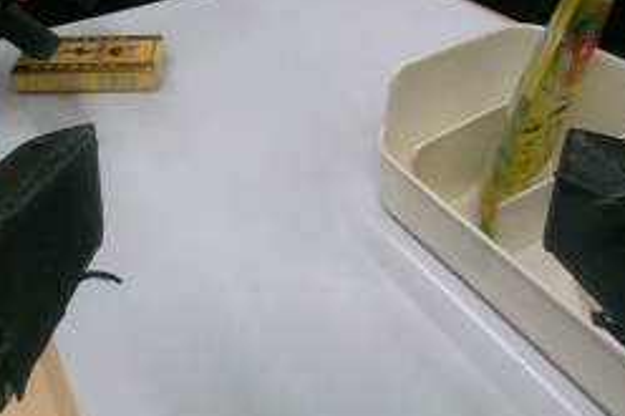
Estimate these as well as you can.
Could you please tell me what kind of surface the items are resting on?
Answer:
They are resting on a smooth, pale grey or white tabletop.
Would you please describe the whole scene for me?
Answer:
Two dark gripper fingers frame a pale, smooth surface from the left and right. On the right is a cream-coloured tray with compartments, with a colourful, mostly yellow and green packet standing in it. A small yellow box with dark red edges lies at the upper left.
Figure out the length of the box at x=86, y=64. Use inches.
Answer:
4.8 inches end to end.
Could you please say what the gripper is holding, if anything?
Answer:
It isn't holding anything.
